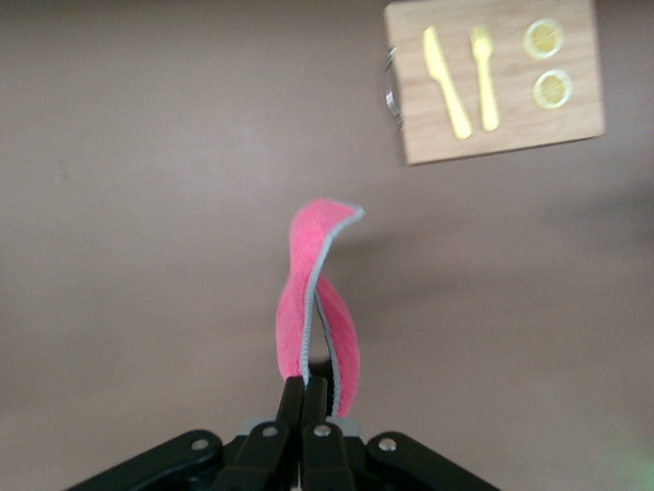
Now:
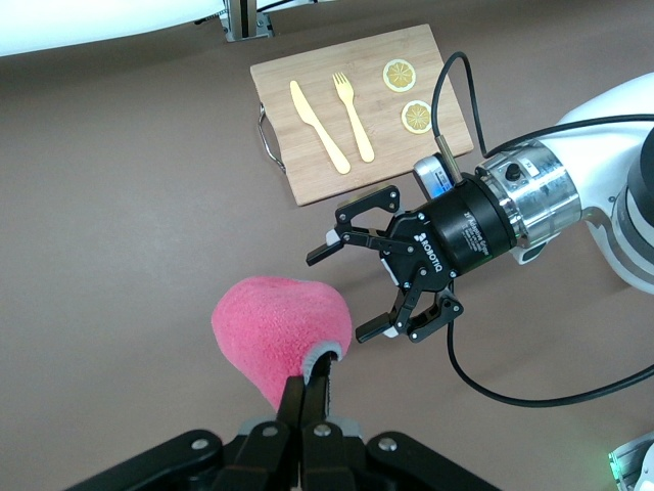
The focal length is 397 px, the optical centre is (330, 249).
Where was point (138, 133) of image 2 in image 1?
[261, 61]
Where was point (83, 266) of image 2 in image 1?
[190, 189]
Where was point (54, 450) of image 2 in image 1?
[146, 356]
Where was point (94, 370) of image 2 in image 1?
[188, 291]
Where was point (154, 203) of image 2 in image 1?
[267, 137]
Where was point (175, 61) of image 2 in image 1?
out of view
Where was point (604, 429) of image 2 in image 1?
out of view
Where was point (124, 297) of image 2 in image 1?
[225, 226]
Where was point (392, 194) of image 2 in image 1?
moved
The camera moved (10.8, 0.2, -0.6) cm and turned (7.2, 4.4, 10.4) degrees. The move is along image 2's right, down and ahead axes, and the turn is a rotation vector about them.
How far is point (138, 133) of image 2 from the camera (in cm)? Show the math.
Same point in image 1: (261, 61)
Lens distortion: small
Corrected for the turn = (261, 61) rotated by (-7.2, -4.4, -10.4) degrees = (206, 133)
Shift in x = 206 - 138 = 68 px
Pixels from centre = 206 - 330 = -124 px
Depth = (focal length * move right - pixels from centre * move ahead) / shift = (397 * 10.8 - (-124) * (-0.6)) / 68 = (4287.6 - 74.4) / 68 = 4213.2 / 68 = 62.0 cm
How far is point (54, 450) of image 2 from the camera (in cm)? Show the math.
Same point in image 1: (146, 356)
Lens distortion: small
Corrected for the turn = (146, 356) rotated by (-7.2, -4.4, -10.4) degrees = (127, 455)
Shift in x = 127 - 54 = 73 px
Pixels from centre = 127 - 330 = -203 px
Depth = (focal length * move right - pixels from centre * move ahead) / shift = (397 * 10.8 - (-203) * (-0.6)) / 73 = (4287.6 - 121.8) / 73 = 4165.8 / 73 = 57.1 cm
